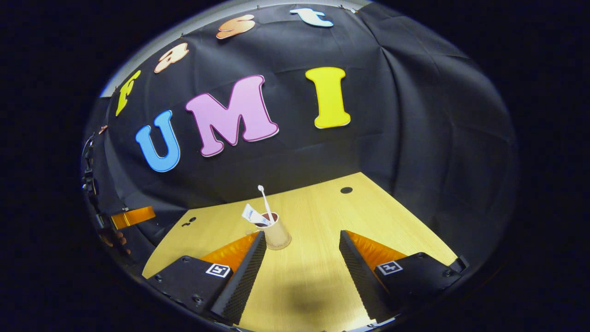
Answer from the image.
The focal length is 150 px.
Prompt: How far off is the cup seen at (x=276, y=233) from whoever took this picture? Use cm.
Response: Depth: 39.9 cm.

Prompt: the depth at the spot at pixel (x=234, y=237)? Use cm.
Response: I'd estimate 48.8 cm.

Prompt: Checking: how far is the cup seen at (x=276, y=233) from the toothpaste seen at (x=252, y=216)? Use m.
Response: They're about 0.090 m apart.

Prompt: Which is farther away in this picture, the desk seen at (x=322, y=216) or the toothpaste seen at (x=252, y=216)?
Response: Looks like the desk.

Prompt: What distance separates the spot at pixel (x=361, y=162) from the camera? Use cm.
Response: Close to 71.8 cm.

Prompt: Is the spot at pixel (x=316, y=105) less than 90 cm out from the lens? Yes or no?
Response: yes

